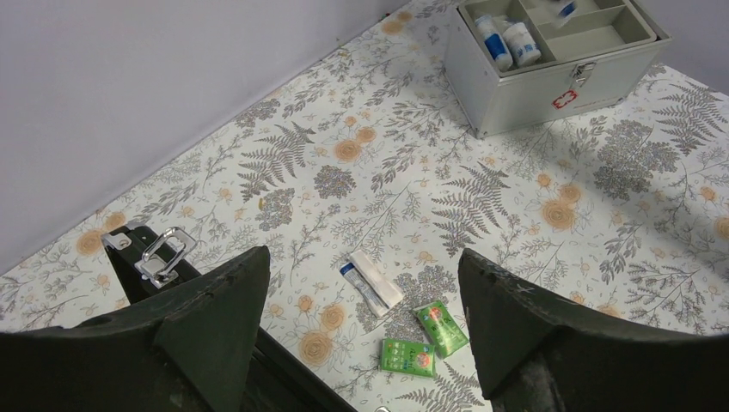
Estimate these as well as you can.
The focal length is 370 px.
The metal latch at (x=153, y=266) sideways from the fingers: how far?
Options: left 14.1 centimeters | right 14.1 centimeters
left 14.1 centimeters
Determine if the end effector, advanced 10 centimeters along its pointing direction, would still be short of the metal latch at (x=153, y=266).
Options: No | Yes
No
